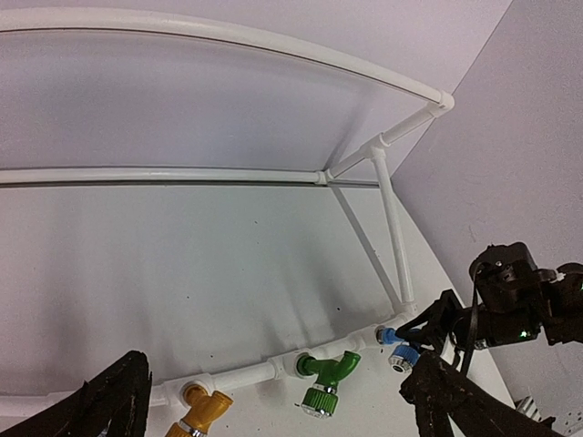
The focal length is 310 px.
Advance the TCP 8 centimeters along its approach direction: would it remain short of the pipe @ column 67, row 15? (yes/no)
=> Yes
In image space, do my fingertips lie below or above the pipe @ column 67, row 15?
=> The fingertips appear below the pipe @ column 67, row 15 in the camera image.
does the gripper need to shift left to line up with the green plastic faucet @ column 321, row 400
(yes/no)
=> No
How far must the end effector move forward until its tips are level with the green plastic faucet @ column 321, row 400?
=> 4.6 inches in the pointing direction.
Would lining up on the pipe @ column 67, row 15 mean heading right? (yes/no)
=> No
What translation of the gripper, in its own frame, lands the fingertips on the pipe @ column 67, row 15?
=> You'd move 7.5 inches to the left, 6.4 inches up and 7.2 inches forward.
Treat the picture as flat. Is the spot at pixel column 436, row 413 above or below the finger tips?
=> In the picture, the spot at pixel column 436, row 413 is below the finger tips.
